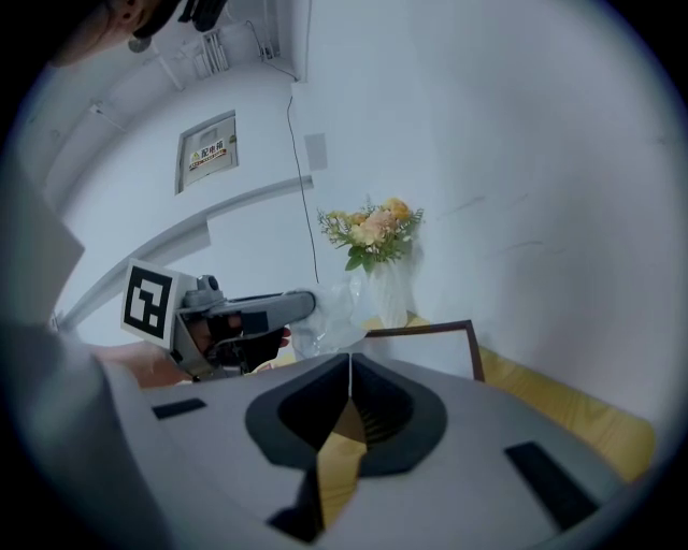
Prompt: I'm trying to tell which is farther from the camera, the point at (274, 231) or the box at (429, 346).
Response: the point at (274, 231)

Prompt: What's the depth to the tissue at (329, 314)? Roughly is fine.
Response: Looks like 19 centimetres.

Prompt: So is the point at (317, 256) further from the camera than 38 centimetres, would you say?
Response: Yep.

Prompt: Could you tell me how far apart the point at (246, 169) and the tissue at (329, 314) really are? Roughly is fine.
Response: Somewhere around 101 centimetres.

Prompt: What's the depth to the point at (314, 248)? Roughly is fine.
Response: Around 88 centimetres.

